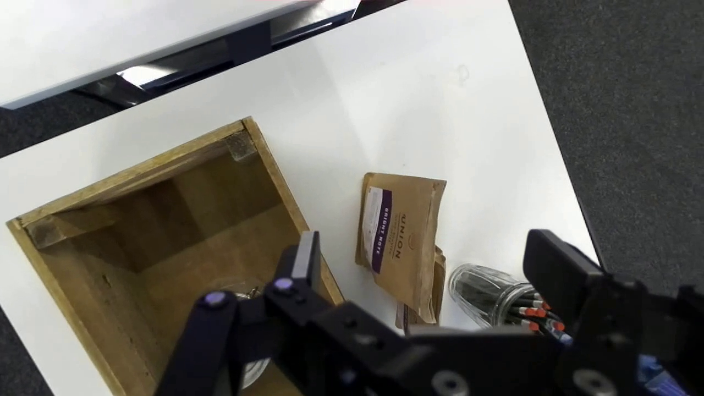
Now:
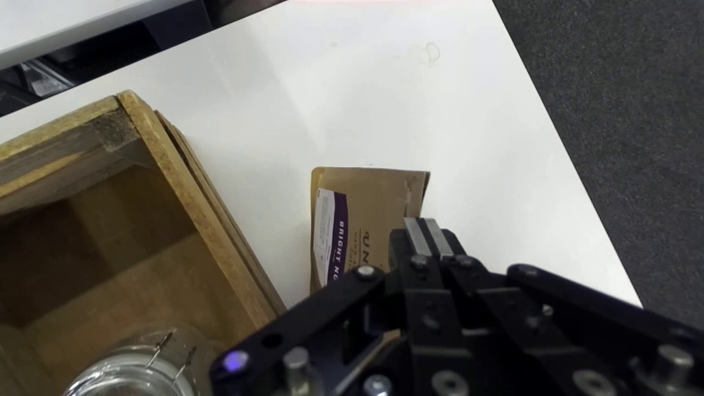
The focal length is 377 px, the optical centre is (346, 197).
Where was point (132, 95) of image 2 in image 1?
[252, 121]
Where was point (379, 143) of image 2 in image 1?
[413, 147]
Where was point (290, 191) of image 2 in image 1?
[339, 182]
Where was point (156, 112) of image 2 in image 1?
[255, 124]
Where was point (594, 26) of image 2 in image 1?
[617, 22]
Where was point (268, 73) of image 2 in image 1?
[329, 85]
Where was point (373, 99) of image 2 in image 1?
[411, 111]
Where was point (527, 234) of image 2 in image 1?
[524, 229]
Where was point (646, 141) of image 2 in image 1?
[650, 139]
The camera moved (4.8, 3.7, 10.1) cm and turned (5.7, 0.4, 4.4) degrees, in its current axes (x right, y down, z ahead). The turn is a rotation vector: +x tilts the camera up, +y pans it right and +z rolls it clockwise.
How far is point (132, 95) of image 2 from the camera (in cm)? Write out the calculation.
Same point in image 1: (252, 121)
Lens distortion: small
Without the rotation = (252, 121) rotated by (-5.7, -0.4, -4.4) degrees = (246, 167)
Shift in x = 246 − 132 = 114 px
Pixels from centre = 246 − 346 = -100 px
Depth = (focal length × move right − pixels from centre × move ahead) ÷ shift = (377 × 4.8 − (-100) × 10.1) ÷ 114 = (1809.6 − (-1010)) ÷ 114 = 2819.6 ÷ 114 = 24.7 cm
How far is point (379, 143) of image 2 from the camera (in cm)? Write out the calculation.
Same point in image 1: (413, 147)
Lens distortion: small
Without the rotation = (413, 147) rotated by (-5.7, -0.4, -4.4) degrees = (407, 180)
Shift in y = 180 − 143 = 37 px
Pixels from centre = 180 − 197 = -17 px
Depth = (focal length × move down − pixels from centre × move ahead) ÷ shift = (377 × 3.7 − (-17) × 10.1) ÷ 37 = (1394.9 − (-171.7)) ÷ 37 = 1566.6 ÷ 37 = 42.3 cm
